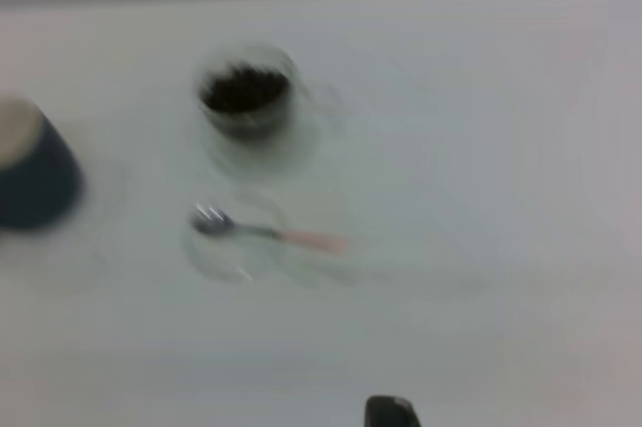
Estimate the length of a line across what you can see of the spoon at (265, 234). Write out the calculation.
Physical span ≈ 13.4 cm
Edges: (191, 217), (341, 252)
Span in pixels = √((341 - 191)² + (252 - 217)²) = 154 px
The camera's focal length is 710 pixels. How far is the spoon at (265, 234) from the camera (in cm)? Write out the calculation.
Depth = focal length × physical span / span in pixels = 710 × 13.4 / 154 = 61.8 cm
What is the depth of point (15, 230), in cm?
62.8
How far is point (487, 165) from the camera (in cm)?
59.9
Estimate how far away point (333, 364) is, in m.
0.52
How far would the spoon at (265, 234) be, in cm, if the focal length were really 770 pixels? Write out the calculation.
Depth = focal length × physical span / span in pixels = 770 × 13.4 / 154 = 67.0 cm
